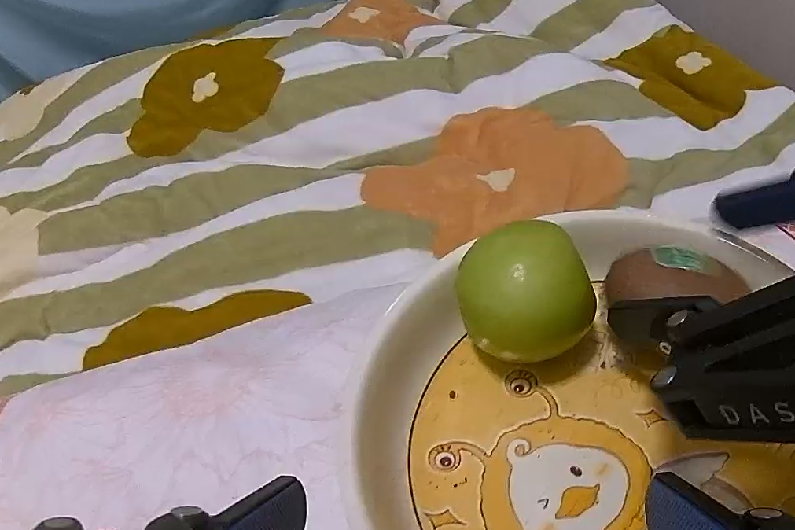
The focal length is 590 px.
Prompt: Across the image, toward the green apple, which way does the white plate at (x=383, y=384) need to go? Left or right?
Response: right

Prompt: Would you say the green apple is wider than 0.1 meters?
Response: No.

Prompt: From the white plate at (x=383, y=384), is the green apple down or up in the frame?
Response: up

